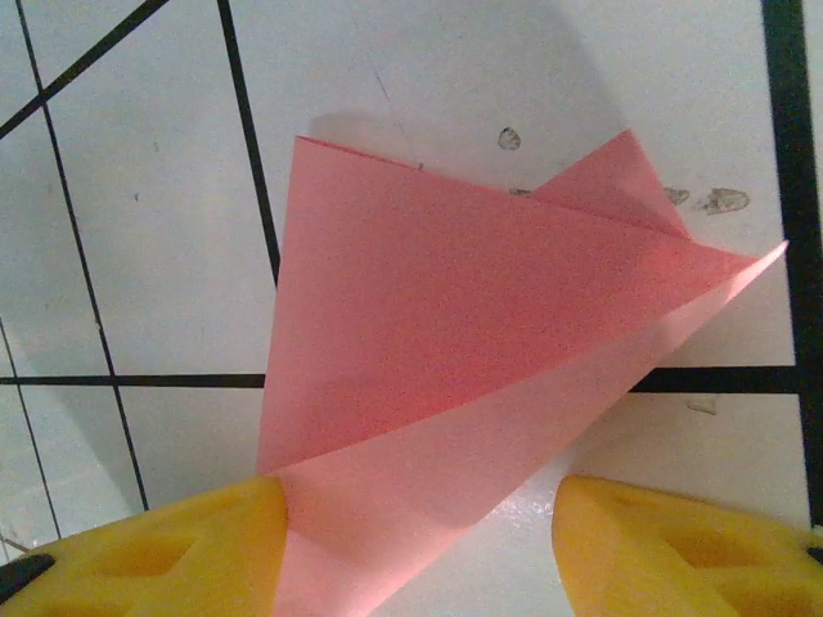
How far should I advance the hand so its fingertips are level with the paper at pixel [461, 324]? 12 millimeters
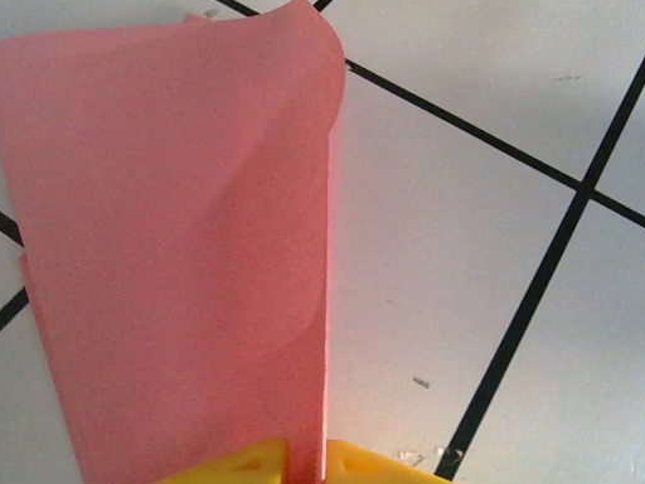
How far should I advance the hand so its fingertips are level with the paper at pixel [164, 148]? 64 millimeters
